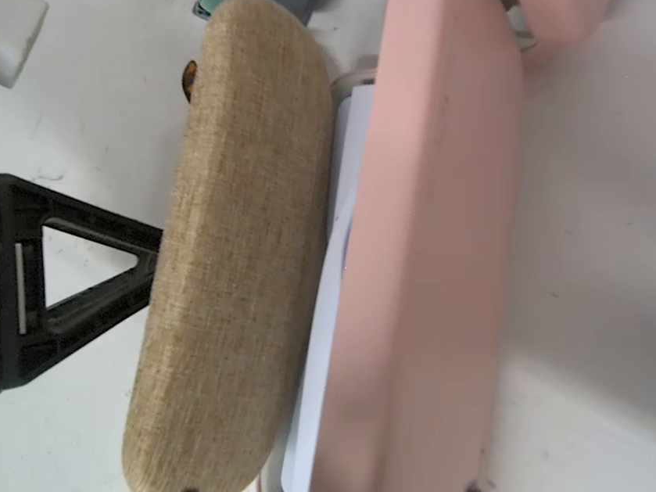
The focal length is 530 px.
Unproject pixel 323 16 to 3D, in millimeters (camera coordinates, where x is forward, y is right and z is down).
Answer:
(234, -2, -97)

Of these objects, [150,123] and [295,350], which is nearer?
[295,350]

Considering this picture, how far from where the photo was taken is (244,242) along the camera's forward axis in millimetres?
165

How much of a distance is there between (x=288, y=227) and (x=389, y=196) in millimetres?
71

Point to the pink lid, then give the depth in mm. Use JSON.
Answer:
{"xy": [417, 242], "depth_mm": 116}

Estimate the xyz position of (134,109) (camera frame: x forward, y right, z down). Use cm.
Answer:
(29.5, -11.1, -7.4)

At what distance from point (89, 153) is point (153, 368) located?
0.657 feet

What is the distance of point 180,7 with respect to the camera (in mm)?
289

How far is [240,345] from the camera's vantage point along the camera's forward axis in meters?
0.168

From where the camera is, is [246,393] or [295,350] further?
[295,350]

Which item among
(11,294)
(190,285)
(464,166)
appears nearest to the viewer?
(464,166)

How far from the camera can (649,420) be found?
152 millimetres

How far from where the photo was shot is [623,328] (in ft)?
0.518

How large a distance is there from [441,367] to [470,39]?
7.4 cm

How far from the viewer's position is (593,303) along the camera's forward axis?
0.163 meters

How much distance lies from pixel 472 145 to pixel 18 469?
299mm

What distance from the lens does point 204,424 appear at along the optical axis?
0.531 feet

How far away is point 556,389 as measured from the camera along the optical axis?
0.164m
